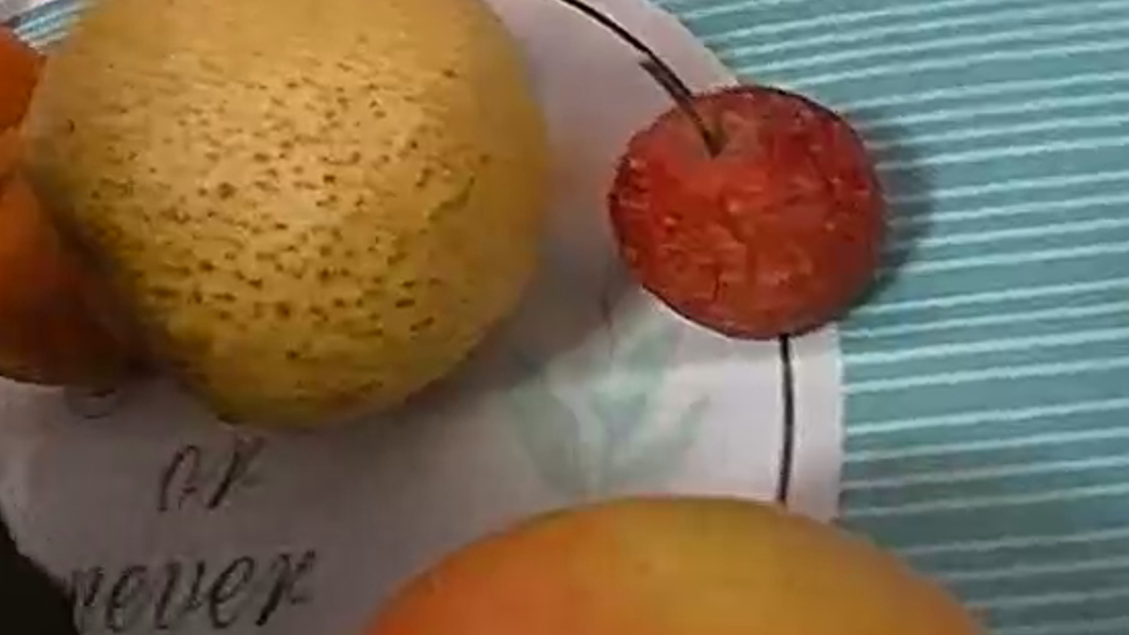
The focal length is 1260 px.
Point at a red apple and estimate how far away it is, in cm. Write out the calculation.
Position in the image: (746, 206)
Edges: (624, 256), (873, 173)
Size in the image = sqrt((873 - 624)^2 + (256 - 173)^2) = 262 px
Real size ≈ 3.3 cm
Depth = focal length * real size / size in the image = 1260 * 3.3 / 262 = 15.9 cm
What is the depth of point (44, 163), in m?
0.141
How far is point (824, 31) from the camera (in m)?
0.181
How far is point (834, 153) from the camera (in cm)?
15.2
